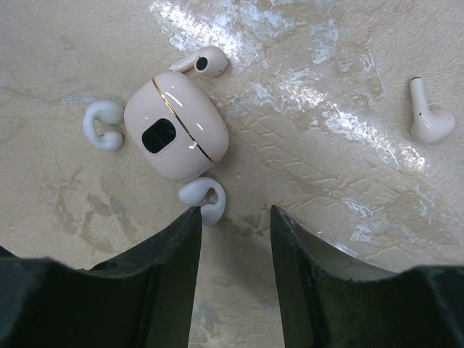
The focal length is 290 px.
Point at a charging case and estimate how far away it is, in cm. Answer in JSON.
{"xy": [172, 121], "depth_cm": 13.7}
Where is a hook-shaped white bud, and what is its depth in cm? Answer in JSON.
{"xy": [106, 112], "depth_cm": 15.0}
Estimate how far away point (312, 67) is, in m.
0.15
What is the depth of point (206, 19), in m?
0.15
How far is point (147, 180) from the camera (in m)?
0.17
